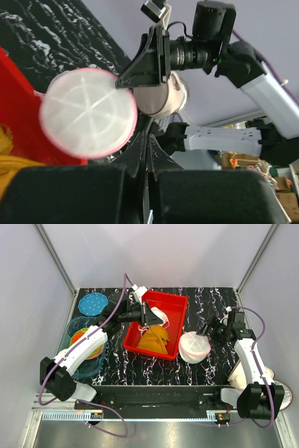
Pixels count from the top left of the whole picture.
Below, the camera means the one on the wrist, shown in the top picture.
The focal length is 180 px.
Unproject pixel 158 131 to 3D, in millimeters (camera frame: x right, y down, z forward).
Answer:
(31, 67, 679)

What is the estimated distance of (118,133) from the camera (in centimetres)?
31.5

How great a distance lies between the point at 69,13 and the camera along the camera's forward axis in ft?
1.795

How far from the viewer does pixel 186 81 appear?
0.779 metres

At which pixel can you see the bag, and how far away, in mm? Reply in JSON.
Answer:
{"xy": [88, 119], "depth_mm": 303}

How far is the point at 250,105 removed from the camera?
2.550ft

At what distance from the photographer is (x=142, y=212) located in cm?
6.9

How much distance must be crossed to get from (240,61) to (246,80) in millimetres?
44

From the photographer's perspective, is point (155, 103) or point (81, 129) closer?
point (81, 129)

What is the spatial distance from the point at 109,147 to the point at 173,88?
34.9cm

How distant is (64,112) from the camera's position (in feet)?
0.972

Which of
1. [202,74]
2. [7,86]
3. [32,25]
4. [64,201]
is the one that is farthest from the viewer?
[202,74]

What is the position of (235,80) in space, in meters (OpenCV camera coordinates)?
(0.164, -0.064, 0.348)

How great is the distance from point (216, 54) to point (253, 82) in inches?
3.47

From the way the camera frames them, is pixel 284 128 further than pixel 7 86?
Yes

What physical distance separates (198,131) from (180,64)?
0.242 meters

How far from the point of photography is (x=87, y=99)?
307 millimetres

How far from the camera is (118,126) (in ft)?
1.041
